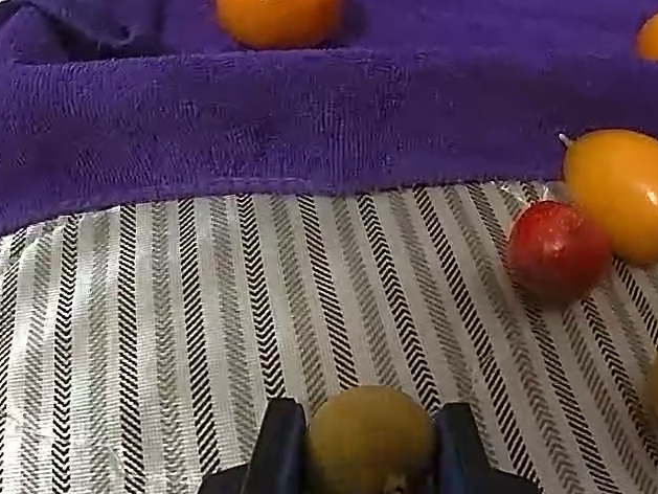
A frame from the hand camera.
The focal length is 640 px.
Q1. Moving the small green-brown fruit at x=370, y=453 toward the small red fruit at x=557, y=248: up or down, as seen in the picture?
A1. up

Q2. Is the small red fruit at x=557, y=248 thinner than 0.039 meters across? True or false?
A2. True.

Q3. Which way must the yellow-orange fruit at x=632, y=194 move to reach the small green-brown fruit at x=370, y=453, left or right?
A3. left

